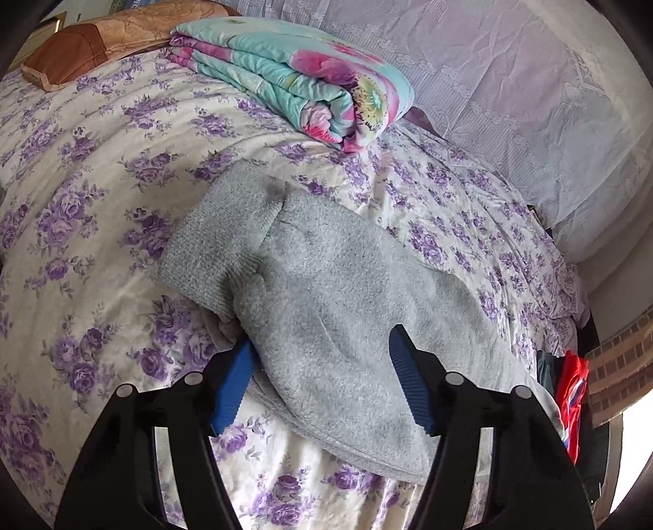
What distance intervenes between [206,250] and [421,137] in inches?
25.80

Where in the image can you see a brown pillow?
(102, 36)

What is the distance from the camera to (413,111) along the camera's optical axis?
1.930 ft

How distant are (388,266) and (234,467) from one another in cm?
18.1

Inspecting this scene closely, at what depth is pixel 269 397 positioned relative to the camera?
0.111m

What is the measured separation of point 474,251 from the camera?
443 millimetres

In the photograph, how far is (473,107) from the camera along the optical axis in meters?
0.493

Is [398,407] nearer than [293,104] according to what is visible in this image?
Yes

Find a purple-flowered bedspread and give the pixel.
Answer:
(82, 203)

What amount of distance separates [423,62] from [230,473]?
2.685 feet

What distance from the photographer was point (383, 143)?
0.444 m

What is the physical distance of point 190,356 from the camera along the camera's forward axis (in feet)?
0.407

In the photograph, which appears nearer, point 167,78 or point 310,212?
point 310,212

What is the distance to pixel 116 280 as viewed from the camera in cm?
12.2

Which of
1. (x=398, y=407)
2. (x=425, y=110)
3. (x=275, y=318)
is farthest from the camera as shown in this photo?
(x=425, y=110)

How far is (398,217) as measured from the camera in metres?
0.336

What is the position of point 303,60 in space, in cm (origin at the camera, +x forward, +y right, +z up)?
(25.9, -2.8, 28.6)

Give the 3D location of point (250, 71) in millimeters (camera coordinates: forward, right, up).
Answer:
(287, -114, 303)

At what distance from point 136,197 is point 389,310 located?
22.7 cm
